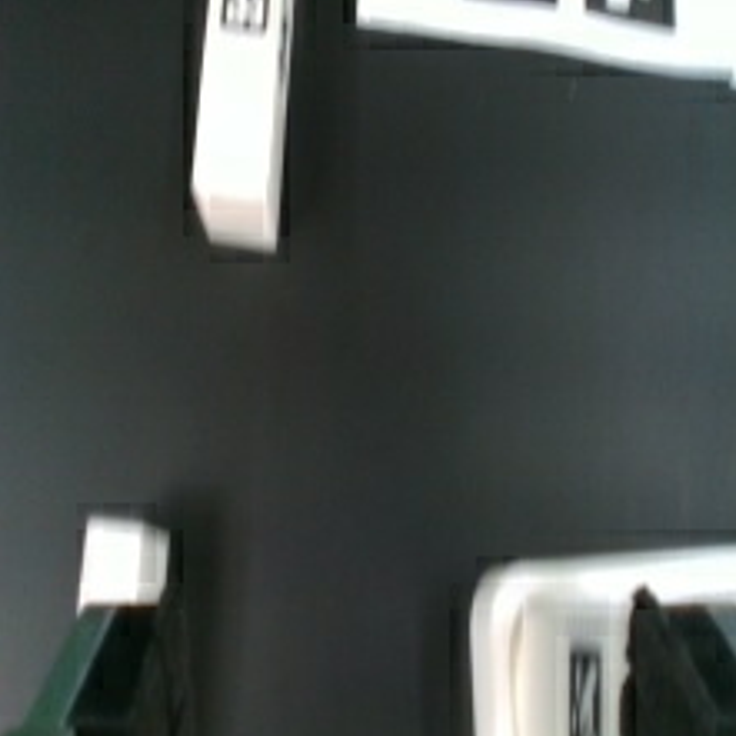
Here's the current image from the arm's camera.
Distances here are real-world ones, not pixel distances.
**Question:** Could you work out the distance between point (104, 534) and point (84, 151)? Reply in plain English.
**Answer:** Roughly 11.0 cm in a straight line.

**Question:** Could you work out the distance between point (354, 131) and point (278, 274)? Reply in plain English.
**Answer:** Roughly 5.4 cm in a straight line.

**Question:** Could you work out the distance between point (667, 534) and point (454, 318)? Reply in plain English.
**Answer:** Roughly 10.7 cm in a straight line.

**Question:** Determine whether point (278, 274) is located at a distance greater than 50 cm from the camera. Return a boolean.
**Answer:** False

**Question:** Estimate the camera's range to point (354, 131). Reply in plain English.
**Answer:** I'd estimate 25.1 cm.

